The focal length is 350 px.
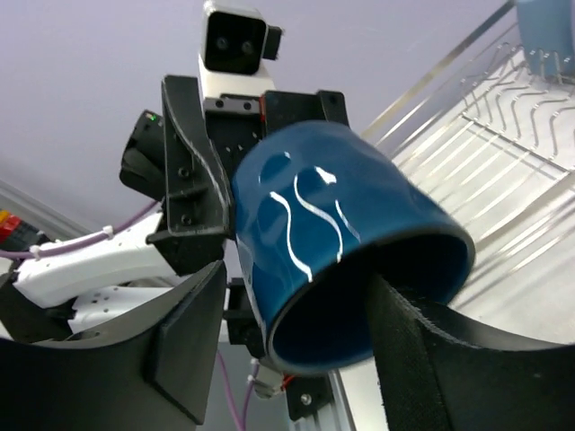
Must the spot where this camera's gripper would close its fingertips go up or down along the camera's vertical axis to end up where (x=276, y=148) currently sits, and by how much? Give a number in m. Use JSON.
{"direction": "up", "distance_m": 0.049}

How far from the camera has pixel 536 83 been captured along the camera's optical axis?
518 mm

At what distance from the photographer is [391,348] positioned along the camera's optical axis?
106 millimetres

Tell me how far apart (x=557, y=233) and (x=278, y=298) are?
1.272 ft

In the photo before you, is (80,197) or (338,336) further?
(80,197)

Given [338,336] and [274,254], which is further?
[338,336]

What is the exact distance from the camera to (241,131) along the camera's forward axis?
0.823 ft

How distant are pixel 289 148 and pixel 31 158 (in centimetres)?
64.1

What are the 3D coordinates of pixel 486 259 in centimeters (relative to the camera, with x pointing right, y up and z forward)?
(22.7, -4.5, 41.5)

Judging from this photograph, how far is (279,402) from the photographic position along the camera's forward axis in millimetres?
502

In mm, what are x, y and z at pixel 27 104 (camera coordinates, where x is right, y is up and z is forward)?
(-424, 185, 554)

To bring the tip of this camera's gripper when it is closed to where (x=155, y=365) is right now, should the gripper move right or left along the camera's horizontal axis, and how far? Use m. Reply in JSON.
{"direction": "left", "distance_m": 0.029}

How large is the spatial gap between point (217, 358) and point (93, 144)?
1.479 feet

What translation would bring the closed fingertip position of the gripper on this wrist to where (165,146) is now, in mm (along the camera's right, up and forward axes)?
(-78, 64, 68)

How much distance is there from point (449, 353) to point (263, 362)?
0.543 meters

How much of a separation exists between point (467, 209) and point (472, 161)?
9.1cm

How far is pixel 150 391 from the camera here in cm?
7.5

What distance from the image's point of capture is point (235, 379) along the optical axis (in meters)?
0.608

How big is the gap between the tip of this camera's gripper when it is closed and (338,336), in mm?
42

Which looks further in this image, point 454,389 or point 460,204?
point 460,204

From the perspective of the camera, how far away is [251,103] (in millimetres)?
253

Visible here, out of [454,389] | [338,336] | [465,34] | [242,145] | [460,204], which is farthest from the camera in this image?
[465,34]

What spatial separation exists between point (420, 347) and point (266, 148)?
4.22 inches

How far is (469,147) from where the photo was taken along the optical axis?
539 millimetres

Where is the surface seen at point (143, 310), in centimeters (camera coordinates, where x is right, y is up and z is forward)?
(-4.0, -2.4, 9.3)

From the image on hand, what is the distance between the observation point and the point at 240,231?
15.0cm

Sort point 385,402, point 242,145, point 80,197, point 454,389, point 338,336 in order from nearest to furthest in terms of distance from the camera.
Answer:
point 454,389 → point 385,402 → point 338,336 → point 242,145 → point 80,197
